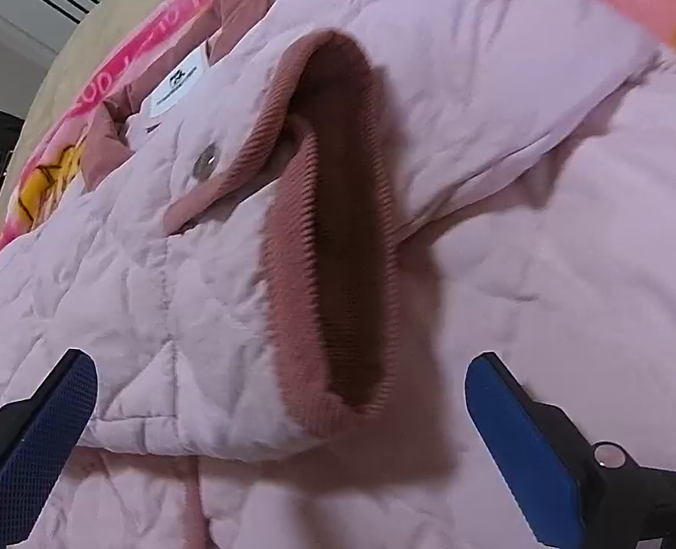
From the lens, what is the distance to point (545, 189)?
0.14m

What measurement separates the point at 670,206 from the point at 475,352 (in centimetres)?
7.5

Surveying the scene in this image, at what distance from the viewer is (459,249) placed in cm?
15.5

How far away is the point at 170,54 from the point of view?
15.67 inches

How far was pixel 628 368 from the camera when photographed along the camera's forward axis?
0.10m

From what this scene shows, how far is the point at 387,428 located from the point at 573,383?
61 mm

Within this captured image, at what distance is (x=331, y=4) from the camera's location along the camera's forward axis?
0.688 ft

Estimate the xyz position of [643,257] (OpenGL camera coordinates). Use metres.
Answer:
(0.088, 0.002, -0.112)

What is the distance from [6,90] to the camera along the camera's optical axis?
227.0cm

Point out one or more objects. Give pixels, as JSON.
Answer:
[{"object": "snap button", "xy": [202, 163]}]

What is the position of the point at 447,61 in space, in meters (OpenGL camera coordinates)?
(0.043, 0.078, -0.156)

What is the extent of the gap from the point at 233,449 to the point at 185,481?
70 millimetres

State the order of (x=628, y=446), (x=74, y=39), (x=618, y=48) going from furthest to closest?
(x=74, y=39), (x=618, y=48), (x=628, y=446)

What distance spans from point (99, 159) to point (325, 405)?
34.9 centimetres

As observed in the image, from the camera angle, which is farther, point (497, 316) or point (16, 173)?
point (16, 173)

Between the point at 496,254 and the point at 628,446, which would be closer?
the point at 628,446

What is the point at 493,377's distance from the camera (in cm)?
10.4

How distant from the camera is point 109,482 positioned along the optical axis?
21.7 centimetres
